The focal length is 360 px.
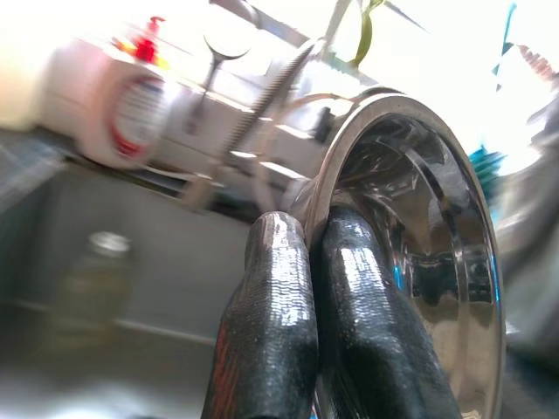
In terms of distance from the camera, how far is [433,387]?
0.179 feet

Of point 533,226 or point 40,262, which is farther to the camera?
point 533,226

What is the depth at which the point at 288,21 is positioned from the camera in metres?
0.481

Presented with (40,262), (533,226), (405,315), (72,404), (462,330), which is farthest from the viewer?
(533,226)

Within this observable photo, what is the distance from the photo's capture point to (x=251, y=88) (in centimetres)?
49.9

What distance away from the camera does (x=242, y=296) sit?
0.207 feet

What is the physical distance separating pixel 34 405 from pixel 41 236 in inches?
7.50

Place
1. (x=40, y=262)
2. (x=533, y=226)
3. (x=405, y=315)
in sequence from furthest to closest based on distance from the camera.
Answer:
1. (x=533, y=226)
2. (x=40, y=262)
3. (x=405, y=315)

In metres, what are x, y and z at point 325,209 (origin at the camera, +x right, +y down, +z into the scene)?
(0.011, 0.000, 0.089)

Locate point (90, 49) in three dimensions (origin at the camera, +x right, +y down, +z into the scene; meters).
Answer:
(-0.244, -0.201, 0.436)

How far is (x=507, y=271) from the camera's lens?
0.518 metres

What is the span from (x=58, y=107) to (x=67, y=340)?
296 mm

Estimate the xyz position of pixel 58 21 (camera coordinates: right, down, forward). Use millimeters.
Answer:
(-265, -221, 409)

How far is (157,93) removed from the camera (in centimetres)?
43.6

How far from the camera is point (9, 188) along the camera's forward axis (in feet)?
0.991

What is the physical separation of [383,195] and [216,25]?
0.413 meters

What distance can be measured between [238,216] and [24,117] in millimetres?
293

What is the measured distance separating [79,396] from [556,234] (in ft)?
2.120

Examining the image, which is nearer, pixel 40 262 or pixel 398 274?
pixel 398 274

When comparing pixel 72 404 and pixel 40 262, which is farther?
pixel 40 262

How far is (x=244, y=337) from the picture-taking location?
5.6 cm

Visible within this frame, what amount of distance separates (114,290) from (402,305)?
44.5cm

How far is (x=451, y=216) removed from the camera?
0.578 ft
